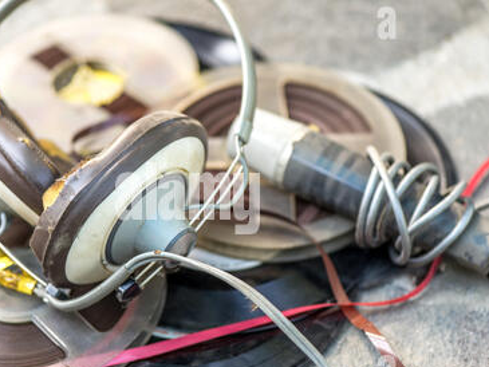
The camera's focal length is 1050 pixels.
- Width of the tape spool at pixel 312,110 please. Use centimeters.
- 16.8 cm
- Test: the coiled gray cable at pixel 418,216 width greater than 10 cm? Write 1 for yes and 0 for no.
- 0
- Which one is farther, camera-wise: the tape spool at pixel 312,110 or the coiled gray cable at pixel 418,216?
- the tape spool
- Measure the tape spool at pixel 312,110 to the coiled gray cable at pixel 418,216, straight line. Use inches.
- 5.7 in
